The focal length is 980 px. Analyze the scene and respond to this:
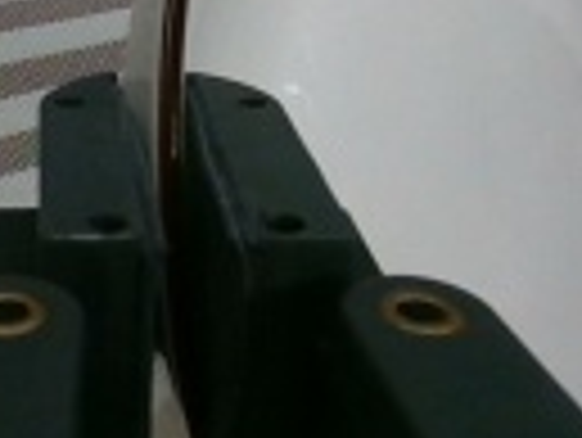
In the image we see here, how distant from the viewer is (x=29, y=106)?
0.876 feet

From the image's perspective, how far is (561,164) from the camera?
0.20m

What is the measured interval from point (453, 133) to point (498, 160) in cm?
1.1

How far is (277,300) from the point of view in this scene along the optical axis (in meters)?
0.08

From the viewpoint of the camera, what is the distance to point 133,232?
0.252 ft

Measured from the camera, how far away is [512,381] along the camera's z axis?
2.65 inches

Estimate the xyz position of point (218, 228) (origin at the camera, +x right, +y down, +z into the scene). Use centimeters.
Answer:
(-0.6, 0.1, 8.2)

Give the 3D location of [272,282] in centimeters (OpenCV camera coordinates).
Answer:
(-0.2, 0.5, 7.7)

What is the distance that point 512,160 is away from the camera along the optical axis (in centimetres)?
19.8

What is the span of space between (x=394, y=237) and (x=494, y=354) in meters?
0.11

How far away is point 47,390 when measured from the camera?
62 mm

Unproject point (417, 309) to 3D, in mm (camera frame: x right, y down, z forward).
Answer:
(9, 6, 75)

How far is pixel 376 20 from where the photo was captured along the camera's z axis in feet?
0.59

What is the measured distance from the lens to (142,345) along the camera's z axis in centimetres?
7.9
